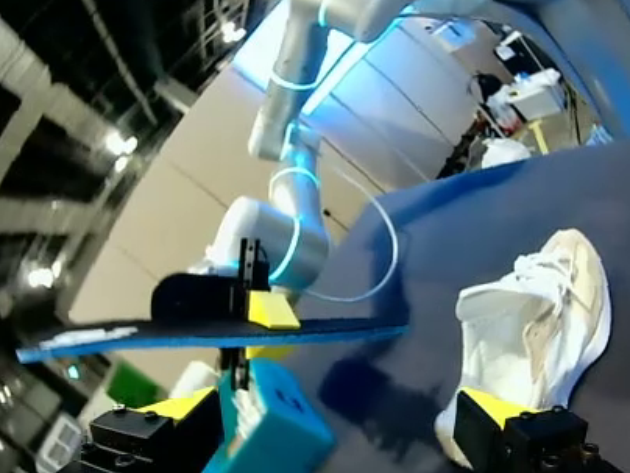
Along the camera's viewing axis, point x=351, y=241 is 3.6 ft out.
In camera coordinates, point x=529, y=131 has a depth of 6.6 ft.
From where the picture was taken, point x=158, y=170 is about 7.3 ft away.
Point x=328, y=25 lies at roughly 1.6 ft from the camera.
